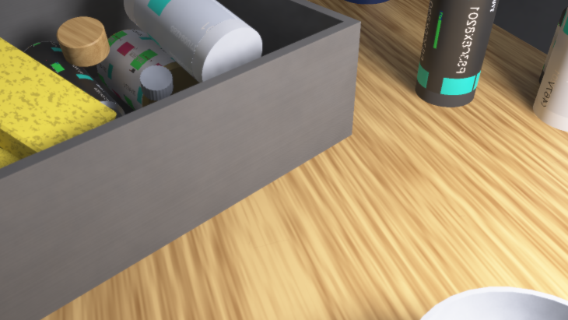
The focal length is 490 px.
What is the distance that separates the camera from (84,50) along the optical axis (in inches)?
17.83

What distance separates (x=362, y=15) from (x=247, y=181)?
1.342ft

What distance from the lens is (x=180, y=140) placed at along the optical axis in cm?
34.7

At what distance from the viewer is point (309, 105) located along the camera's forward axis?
0.427 meters

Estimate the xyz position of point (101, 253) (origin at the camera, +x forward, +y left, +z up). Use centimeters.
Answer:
(34.7, 13.0, -6.7)

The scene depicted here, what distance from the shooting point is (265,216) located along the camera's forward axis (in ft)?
1.348

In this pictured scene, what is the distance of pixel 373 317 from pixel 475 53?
294 mm

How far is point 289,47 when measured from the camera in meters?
0.385

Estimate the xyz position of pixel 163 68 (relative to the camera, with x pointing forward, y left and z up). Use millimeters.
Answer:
(441, 110, 83)

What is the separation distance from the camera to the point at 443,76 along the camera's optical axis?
50.9 centimetres

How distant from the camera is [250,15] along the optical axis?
520 millimetres

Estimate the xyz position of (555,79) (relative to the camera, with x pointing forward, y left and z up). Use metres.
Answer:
(0.478, -0.261, 0.077)

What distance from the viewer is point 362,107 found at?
1.749ft

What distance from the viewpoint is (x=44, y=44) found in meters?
0.487
